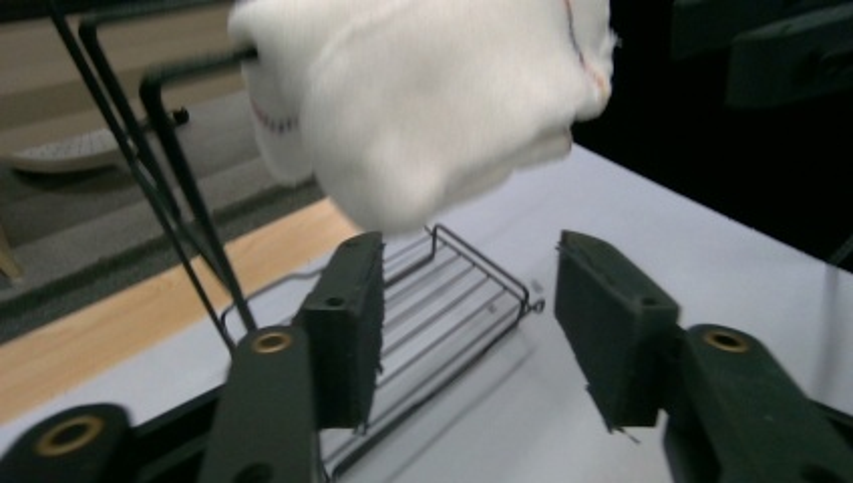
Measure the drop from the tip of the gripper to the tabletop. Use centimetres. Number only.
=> 22.2
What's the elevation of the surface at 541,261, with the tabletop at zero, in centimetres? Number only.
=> 0.0
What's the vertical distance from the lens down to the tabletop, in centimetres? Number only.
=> 30.4
